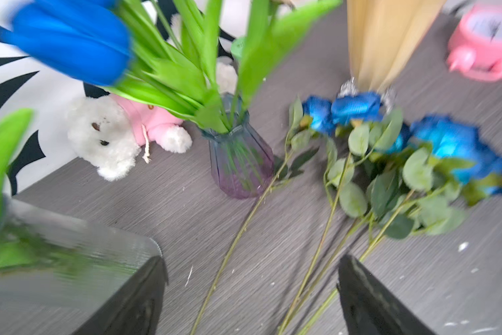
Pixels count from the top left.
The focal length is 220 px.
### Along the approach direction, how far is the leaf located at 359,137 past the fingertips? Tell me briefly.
Roughly 20.2 centimetres ahead of the tips.

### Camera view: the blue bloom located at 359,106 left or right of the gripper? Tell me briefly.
I'd say right.

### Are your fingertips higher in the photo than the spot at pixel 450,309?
Yes.

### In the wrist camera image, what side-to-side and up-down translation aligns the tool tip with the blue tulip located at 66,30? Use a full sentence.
Move the gripper 7.5 centimetres to the left and 8.5 centimetres up.

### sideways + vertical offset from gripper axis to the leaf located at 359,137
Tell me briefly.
Shift 14.7 centimetres to the right and 3.8 centimetres down.

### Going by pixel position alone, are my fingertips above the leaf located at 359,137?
No.

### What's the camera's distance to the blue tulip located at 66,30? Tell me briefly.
Looks like 9.2 centimetres.

